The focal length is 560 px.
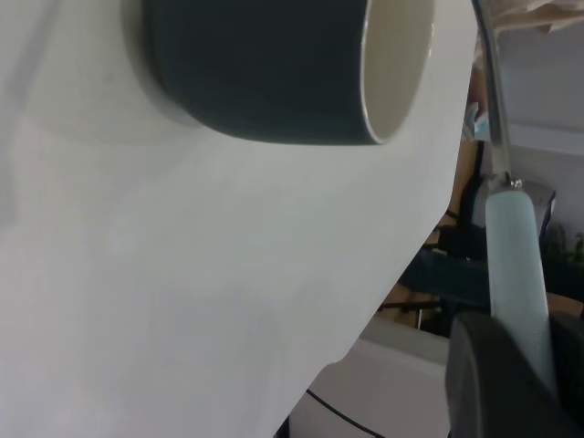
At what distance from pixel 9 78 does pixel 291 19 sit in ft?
0.292

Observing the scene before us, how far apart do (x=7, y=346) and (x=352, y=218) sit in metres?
0.323

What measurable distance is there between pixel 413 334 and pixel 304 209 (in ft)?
7.201

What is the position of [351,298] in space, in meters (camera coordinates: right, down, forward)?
(0.050, 0.069, 0.522)

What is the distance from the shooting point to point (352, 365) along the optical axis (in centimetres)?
213.2

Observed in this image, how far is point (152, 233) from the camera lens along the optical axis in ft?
0.813

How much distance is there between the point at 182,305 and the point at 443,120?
51.9 cm

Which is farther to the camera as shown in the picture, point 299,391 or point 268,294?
point 299,391

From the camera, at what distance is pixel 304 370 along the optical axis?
1.470 feet

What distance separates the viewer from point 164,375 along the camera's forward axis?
0.279m

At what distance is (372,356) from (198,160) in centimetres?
193.1

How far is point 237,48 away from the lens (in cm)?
19.1

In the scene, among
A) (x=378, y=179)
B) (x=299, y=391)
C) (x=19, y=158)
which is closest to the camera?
(x=19, y=158)

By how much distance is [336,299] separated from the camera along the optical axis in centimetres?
48.6

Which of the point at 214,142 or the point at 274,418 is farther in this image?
the point at 274,418

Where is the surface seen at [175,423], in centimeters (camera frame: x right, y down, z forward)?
(-6.5, 10.5, 29.7)

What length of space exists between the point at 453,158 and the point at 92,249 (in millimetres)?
670

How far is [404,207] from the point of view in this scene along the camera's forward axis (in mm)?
627

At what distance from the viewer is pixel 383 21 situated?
0.218 m

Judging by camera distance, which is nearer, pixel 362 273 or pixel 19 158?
pixel 19 158

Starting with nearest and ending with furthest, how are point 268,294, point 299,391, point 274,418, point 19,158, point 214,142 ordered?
point 19,158
point 214,142
point 268,294
point 274,418
point 299,391

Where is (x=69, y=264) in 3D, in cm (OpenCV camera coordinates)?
(-8.5, 1.5, 21.0)

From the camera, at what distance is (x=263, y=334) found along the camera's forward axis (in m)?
0.367
